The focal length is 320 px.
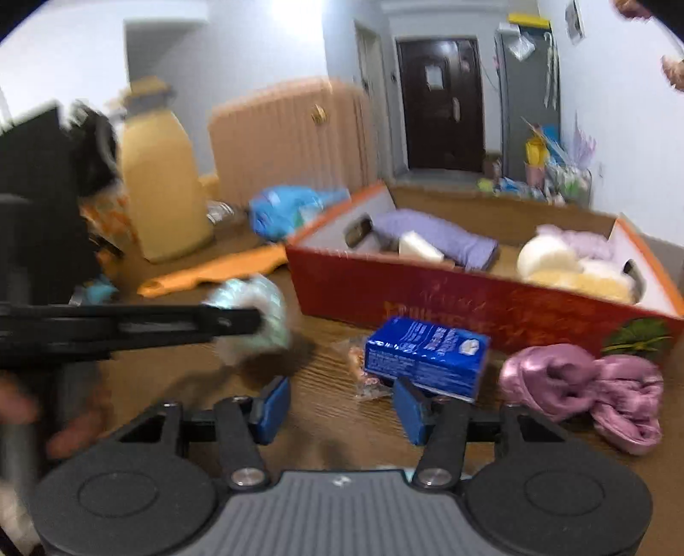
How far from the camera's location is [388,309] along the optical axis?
23.6 centimetres

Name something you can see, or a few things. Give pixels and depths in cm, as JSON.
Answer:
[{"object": "purple cloth", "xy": [435, 235], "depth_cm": 33.9}, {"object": "bunched pink satin cloth", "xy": [581, 385], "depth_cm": 14.2}, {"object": "bag", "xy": [275, 314], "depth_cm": 21.9}, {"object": "red cardboard box", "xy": [427, 294], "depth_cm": 21.1}, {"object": "blue packet", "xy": [423, 355], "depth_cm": 17.8}]

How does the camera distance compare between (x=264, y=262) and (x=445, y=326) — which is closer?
(x=445, y=326)

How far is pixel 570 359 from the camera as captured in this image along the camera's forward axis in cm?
14.1

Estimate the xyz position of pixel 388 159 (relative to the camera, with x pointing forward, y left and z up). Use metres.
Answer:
(3.755, -0.580, 1.921)

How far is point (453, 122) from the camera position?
3.734 metres

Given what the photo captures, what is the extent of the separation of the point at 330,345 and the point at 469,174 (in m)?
4.544

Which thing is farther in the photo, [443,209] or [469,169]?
[469,169]

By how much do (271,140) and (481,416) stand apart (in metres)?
0.548

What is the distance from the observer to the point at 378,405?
0.199 metres

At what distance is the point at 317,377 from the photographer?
227 mm

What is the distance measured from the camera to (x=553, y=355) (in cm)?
14.4

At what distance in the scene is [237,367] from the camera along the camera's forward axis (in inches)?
9.57

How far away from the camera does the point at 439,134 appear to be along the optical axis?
154.02 inches

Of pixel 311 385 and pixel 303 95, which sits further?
pixel 303 95

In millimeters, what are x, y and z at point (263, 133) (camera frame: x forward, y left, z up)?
(488, 140, 310)

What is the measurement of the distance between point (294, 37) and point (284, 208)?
2744mm

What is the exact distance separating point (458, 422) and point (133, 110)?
22.86 inches
